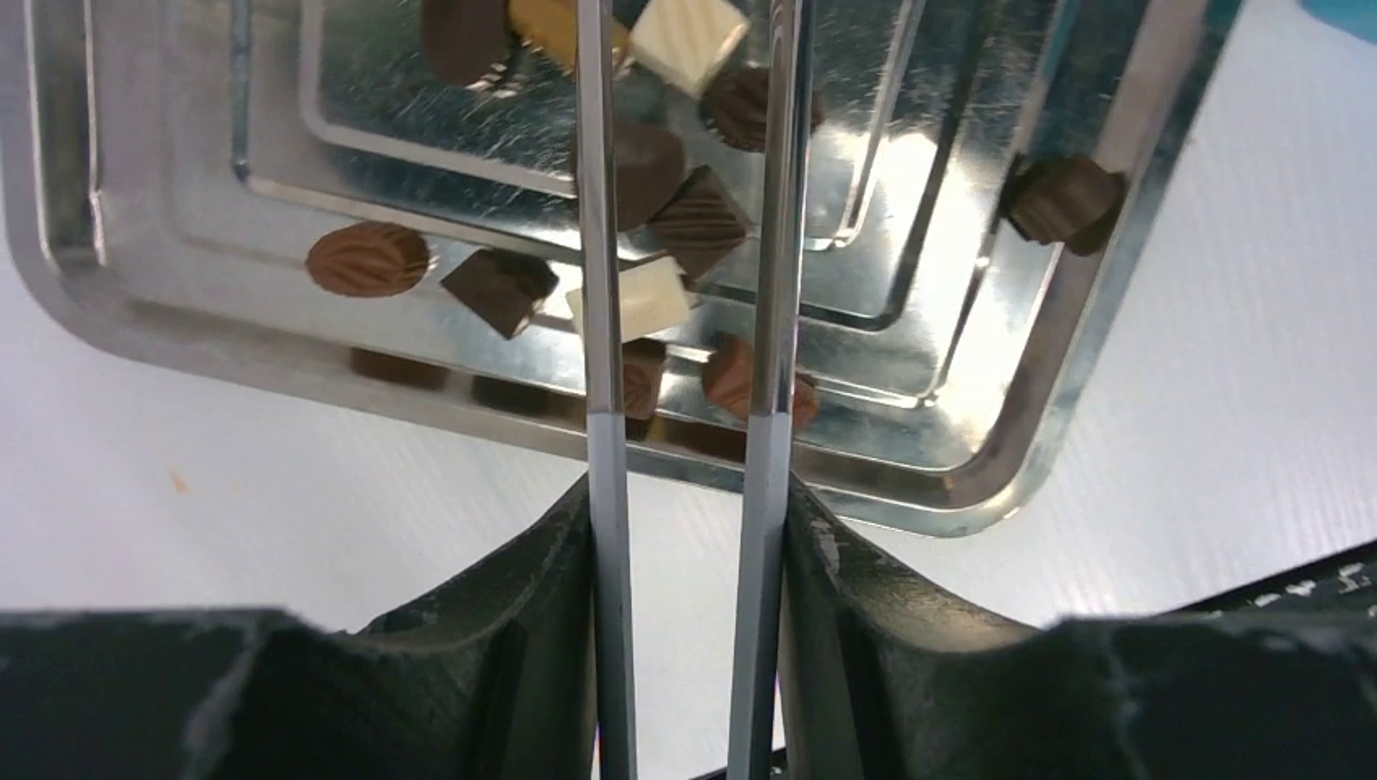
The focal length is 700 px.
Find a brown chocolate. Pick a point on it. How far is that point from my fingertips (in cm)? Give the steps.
Where the fingertips would meet: at (690, 480), depth: about 14.9 cm
Brown chocolate: at (499, 283), depth: about 20.7 cm
Ahead = object depth - fingertip depth = 20.7 - 14.9 = 5.8 cm
Right of the fingertips: about -5.7 cm
Down from the fingertips: about -5.1 cm
Straight-line distance = sqrt(ahead^2 + right^2 + down^2) = sqrt(5.8^2 + (-5.7)^2 + (-5.1)^2) = 9.6 cm
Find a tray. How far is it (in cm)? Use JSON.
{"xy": [226, 125], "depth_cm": 22.0}
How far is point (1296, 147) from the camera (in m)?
0.213
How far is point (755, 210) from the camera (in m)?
0.223
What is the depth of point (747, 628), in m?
0.108
